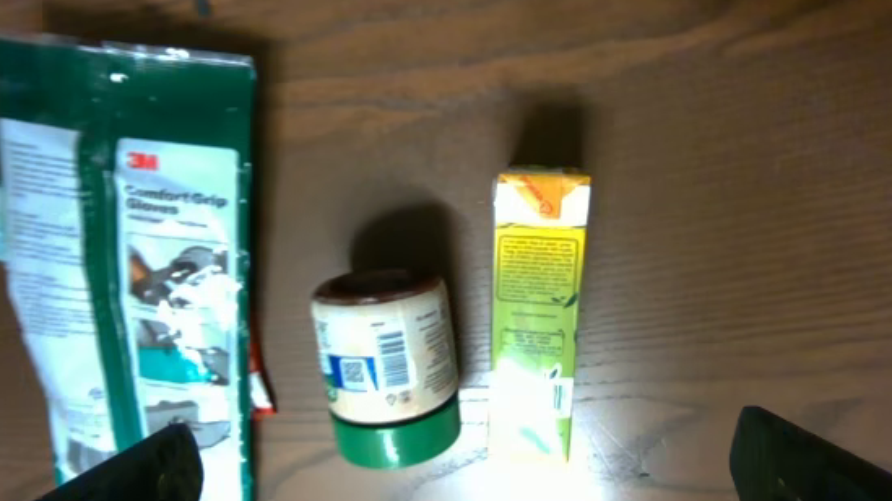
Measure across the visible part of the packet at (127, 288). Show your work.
Physical span ≈ 13.4 cm
Endpoints: (8, 288), (246, 288)
Span in pixels = 246 − 8 = 238 px
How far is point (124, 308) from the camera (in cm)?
28.2
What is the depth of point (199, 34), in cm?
28.1
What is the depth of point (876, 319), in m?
0.257
